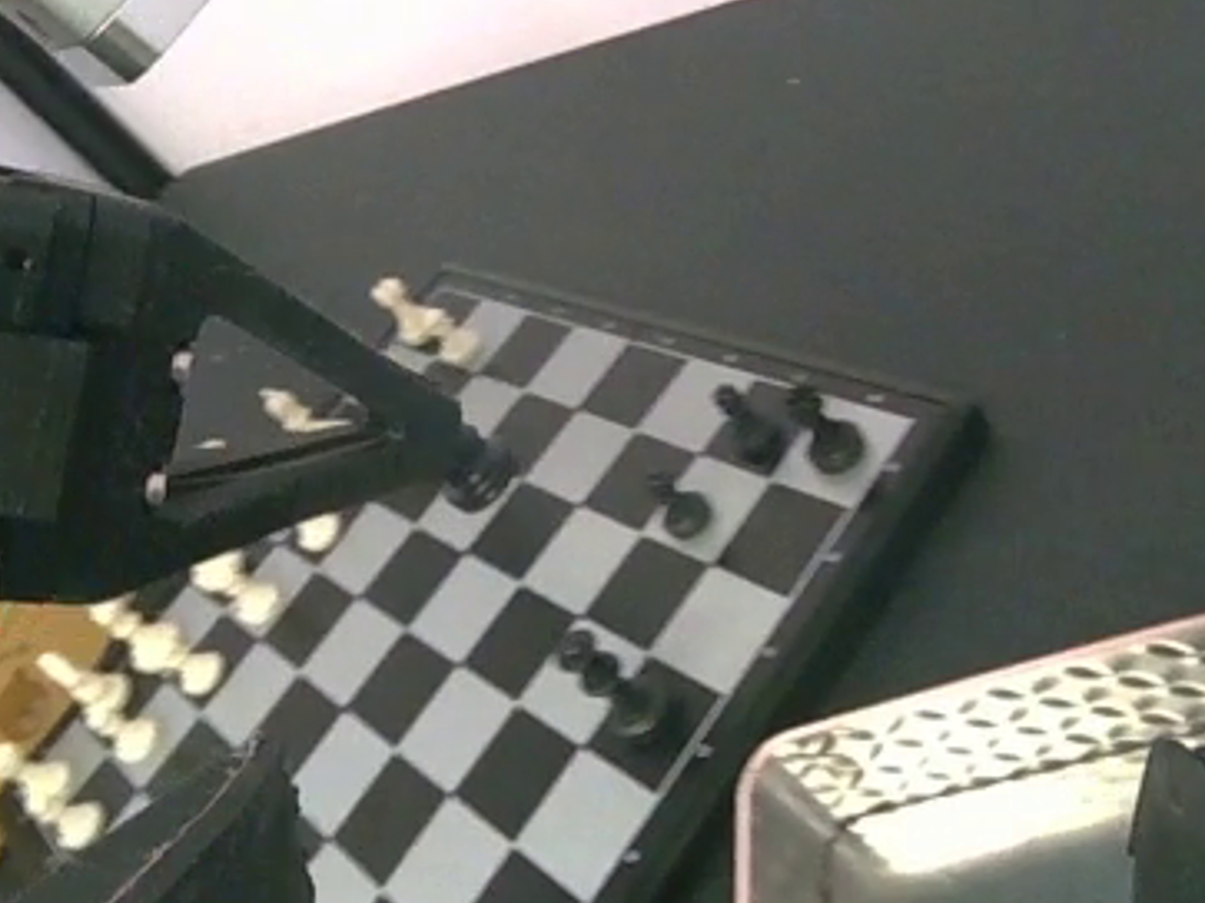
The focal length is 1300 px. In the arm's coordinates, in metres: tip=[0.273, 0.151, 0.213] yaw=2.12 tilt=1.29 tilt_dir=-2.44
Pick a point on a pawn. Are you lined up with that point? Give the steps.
Pawn: at (831, 436)
Going straight down, the gripper lands: below the image
Gap right in the image ≈ -0.055 m
Gap up in the image ≈ 0.211 m
Image right, in the arm's axes = (cos(yaw), sin(yaw)) = (cos(2.12), sin(2.12)) = (-0.522, 0.853)
Image up, in the arm's axes = (-sin(yaw), cos(yaw)) = (-0.853, -0.522)
Move = gap right × image right + gap up × image up = -0.055 × (-0.522, 0.853) + 0.211 × (-0.853, -0.522) = (-0.151, -0.157) m
Goal = tip + move = (0.273, 0.151) + (-0.151, -0.157) = (0.122, -0.006) m
Distance to move = √((-0.151)² + (-0.157)²) = 0.218 m
Lined up (within 0.02 m)? 0.218 ≥ 0.02, so no
